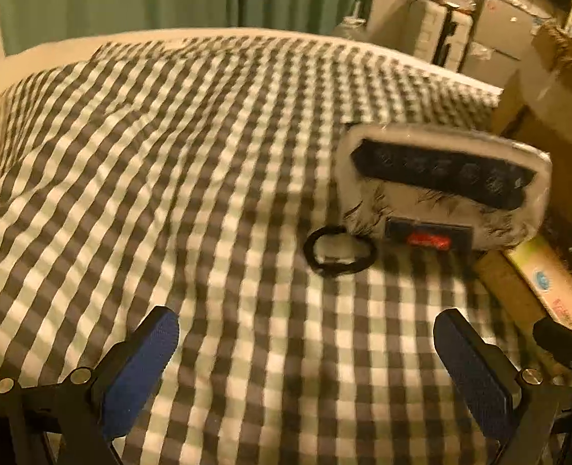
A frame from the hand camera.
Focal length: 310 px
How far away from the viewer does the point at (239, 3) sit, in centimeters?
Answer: 161.8 cm
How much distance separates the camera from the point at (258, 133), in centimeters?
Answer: 25.7 cm
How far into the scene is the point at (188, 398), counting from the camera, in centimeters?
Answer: 13.2 cm
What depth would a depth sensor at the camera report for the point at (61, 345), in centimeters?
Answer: 11.7 cm
